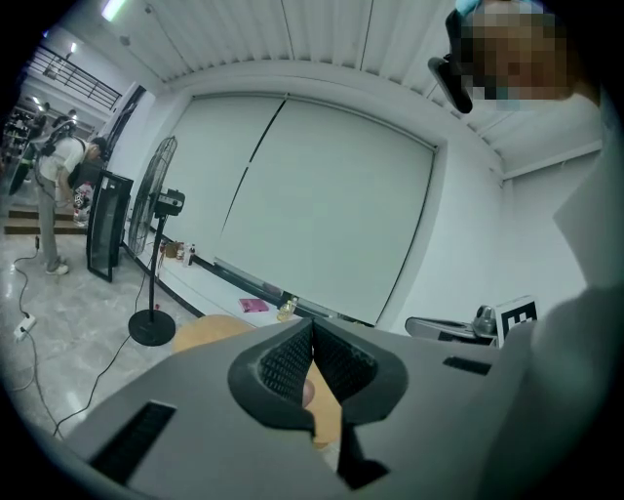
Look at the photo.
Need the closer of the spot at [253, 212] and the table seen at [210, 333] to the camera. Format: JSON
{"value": "table seen at [210, 333]"}
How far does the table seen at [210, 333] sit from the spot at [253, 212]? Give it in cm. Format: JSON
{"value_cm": 104}
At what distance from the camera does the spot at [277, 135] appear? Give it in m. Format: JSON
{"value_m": 1.28}
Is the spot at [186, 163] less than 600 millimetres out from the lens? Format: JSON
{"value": false}
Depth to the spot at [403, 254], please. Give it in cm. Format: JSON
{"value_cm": 124}
